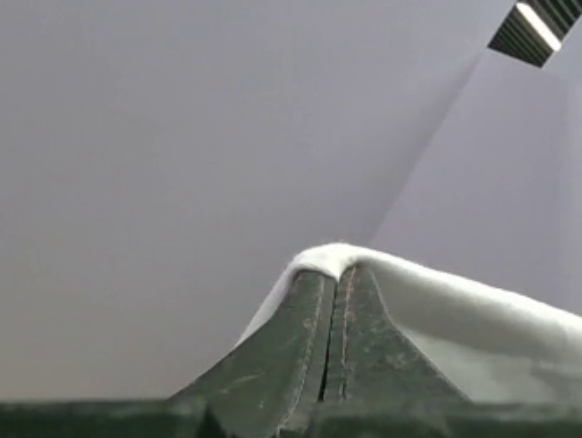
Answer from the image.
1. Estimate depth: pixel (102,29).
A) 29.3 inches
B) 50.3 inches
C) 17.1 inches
A) 29.3 inches
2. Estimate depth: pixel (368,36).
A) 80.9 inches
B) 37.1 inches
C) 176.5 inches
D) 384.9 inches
B) 37.1 inches
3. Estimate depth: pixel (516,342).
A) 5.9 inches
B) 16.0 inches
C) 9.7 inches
C) 9.7 inches
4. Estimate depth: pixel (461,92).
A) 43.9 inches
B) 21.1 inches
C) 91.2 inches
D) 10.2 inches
A) 43.9 inches
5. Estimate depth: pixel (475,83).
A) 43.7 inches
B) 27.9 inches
A) 43.7 inches
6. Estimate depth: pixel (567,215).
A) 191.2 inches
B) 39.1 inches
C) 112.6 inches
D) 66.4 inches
B) 39.1 inches
